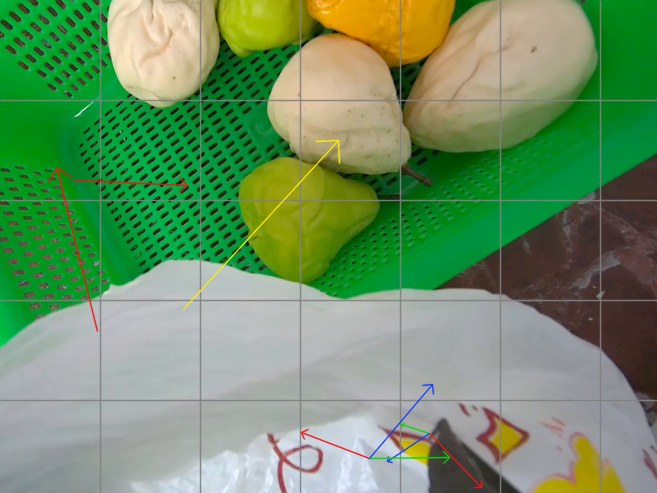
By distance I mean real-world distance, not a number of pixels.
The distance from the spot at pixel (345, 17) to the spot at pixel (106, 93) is 19.3 cm.
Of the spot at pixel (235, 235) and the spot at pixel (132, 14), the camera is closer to the spot at pixel (132, 14).
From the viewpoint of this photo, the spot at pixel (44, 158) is 23.7 cm away.
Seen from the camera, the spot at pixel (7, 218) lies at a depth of 18.9 cm.
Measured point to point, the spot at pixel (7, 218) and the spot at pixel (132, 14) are 14.2 cm apart.
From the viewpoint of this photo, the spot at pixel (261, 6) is 20.3 cm away.
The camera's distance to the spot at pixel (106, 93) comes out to 25.7 cm.
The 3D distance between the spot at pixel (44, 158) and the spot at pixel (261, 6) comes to 19.2 cm.
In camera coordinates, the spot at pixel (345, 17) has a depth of 20.2 cm.
